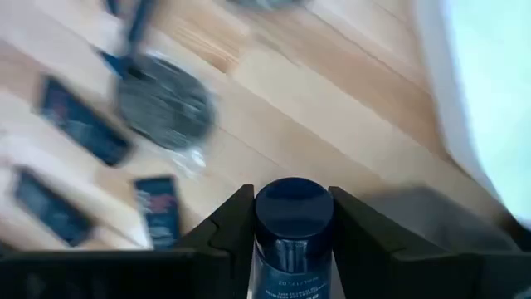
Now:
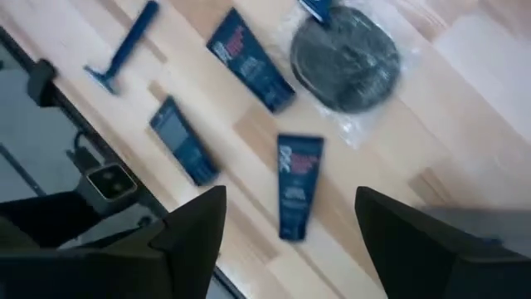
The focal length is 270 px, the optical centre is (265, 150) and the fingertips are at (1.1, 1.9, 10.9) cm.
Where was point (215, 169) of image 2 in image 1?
[87, 226]
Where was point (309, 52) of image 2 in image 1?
[133, 103]
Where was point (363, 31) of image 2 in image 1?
[170, 75]
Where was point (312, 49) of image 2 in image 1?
[134, 99]
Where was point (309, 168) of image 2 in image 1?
[169, 206]
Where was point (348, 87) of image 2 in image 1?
[172, 128]
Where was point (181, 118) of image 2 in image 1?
[39, 185]
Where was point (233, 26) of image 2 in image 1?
[56, 93]
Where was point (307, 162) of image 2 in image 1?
[165, 201]
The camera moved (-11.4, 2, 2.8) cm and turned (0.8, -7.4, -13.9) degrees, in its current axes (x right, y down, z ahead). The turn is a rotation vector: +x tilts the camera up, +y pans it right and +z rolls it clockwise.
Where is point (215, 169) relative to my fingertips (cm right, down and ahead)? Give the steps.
In image 1: (87, 226)
Lens distortion: small
With the camera's turn undone = (87, 226) rotated by (-0.8, 7.4, 13.9) degrees = (121, 186)
Shift in x = 121 - 215 = -94 px
Pixels from centre = 121 - 265 = -144 px
Depth = (focal length * move right - pixels from centre * move ahead) / shift = (270 * (-11.4) - (-144) * 2.8) / (-94) = (-3078 - (-403.2)) / (-94) = -2674.8 / (-94) = 28.5 cm
Right of the camera = (x - centre x) * depth / focal length = (215 - 265) * 28.5 / 270 = -5.3 cm
Down from the camera = (y - centre y) * depth / focal length = (169 - 150) * 28.5 / 270 = 2.0 cm
From the fingertips = (right, down, depth) - fingertips = (-5.3, 2.0, 28.5) - (1.1, 1.9, 10.9) = (-6.4, 0.1, 17.6) cm
Would the fingertips close on that exact spot? no
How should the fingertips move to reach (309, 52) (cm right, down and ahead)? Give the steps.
In image 1: (133, 103)
Lens distortion: small
With the camera's turn undone = (133, 103) rotated by (-0.8, 7.4, 13.9) degrees = (187, 84)
Shift in x = 187 - 309 = -122 px
Pixels from centre = 187 - 265 = -78 px
Depth = (focal length * move right - pixels from centre * move ahead) / shift = (270 * (-11.4) - (-78) * 2.8) / (-122) = (-3078 - (-218.4)) / (-122) = -2859.6 / (-122) = 23.4 cm
Right of the camera = (x - centre x) * depth / focal length = (309 - 265) * 23.4 / 270 = 3.8 cm
Down from the camera = (y - centre y) * depth / focal length = (52 - 150) * 23.4 / 270 = -8.5 cm
From the fingertips = (right, down, depth) - fingertips = (3.8, -8.5, 23.4) - (1.1, 1.9, 10.9) = (2.7, -10.4, 12.5) cm
Would the fingertips close on that exact spot? no
